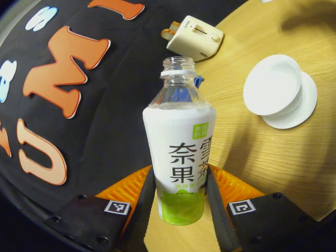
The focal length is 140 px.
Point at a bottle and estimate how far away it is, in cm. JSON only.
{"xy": [178, 141], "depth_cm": 9.1}
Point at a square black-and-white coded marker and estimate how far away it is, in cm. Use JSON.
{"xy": [117, 207], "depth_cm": 5.9}
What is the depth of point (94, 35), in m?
0.43
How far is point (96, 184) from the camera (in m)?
0.41
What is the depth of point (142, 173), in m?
0.12
